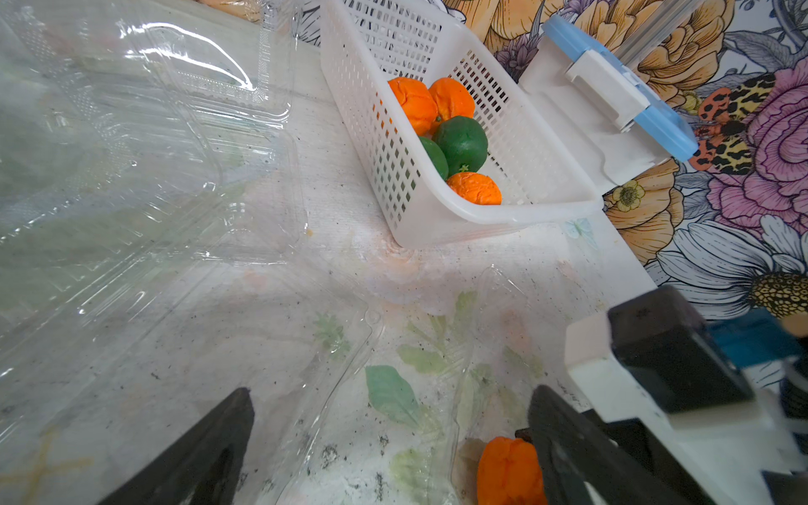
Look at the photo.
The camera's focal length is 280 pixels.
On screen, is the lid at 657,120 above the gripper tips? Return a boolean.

True.

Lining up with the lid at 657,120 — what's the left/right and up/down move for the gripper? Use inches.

Right by 11.9 inches, then up by 2.4 inches.

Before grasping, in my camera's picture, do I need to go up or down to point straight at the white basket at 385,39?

Up.

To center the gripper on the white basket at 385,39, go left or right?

Left.

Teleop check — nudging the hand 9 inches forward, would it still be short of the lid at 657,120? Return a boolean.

True

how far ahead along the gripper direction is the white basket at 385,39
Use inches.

15.6 inches.

